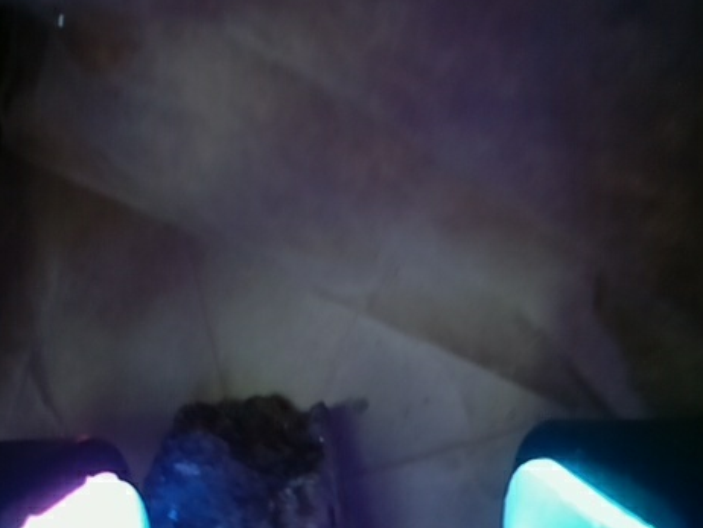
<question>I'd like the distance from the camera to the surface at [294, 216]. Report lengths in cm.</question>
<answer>Roughly 9.7 centimeters from the viewpoint.</answer>
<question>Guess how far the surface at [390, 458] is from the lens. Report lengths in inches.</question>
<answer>Somewhere near 3.4 inches.</answer>
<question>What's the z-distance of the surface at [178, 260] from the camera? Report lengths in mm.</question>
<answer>The camera is 98 millimeters from the surface at [178, 260].</answer>
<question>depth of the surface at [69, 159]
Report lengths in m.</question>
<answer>The surface at [69, 159] sits about 0.105 meters away.</answer>
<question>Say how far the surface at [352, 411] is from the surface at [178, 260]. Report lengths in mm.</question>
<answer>Roughly 45 millimeters in a straight line.</answer>
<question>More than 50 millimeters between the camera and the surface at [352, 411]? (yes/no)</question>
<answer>Yes.</answer>
